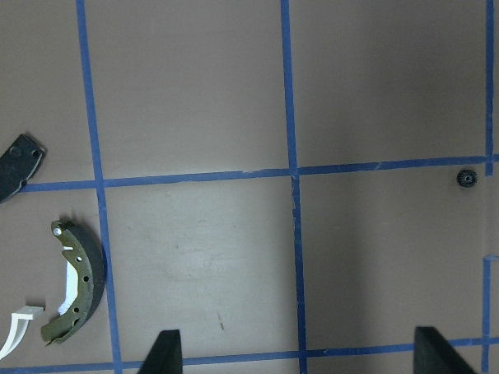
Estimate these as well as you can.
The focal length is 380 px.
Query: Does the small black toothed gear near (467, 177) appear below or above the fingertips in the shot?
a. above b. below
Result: a. above
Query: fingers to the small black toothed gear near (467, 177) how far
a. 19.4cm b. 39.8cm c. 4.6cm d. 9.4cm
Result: b. 39.8cm
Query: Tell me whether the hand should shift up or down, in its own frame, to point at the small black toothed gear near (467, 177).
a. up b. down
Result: a. up
